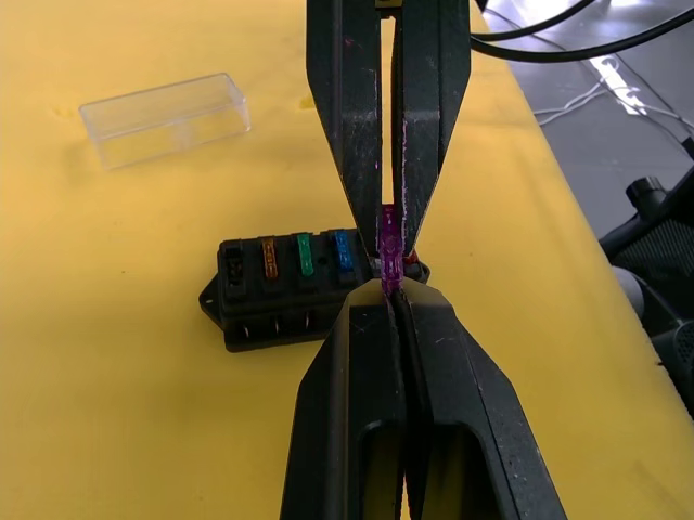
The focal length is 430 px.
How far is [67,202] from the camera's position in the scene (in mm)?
231

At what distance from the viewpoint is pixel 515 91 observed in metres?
0.34

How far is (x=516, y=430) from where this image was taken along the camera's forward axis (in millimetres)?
60

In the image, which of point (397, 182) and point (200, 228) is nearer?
point (397, 182)

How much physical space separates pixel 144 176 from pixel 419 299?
0.22 metres

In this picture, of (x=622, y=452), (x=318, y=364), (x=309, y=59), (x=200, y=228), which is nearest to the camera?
(x=318, y=364)

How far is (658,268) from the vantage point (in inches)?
22.03

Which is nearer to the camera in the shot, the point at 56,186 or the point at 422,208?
the point at 422,208

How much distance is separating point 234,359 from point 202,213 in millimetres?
87

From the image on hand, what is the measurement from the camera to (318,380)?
0.219ft

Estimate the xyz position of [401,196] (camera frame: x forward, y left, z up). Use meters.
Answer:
(0.088, -0.011, 0.012)

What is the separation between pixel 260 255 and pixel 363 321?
12.1 cm

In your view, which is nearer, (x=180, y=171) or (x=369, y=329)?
(x=369, y=329)

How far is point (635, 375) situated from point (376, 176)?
0.19m

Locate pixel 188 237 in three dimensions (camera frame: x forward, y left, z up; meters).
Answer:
(0.225, 0.083, 0.010)

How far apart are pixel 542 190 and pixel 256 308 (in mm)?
203

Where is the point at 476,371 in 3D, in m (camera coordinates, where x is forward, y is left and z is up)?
(0.067, -0.020, -0.018)

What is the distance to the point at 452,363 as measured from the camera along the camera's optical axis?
6.7cm

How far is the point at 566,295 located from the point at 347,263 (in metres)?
0.13

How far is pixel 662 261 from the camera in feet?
1.83

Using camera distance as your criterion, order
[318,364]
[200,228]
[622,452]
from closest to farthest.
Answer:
[318,364]
[622,452]
[200,228]

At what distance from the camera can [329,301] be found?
0.18 meters

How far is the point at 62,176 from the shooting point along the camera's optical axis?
0.791ft
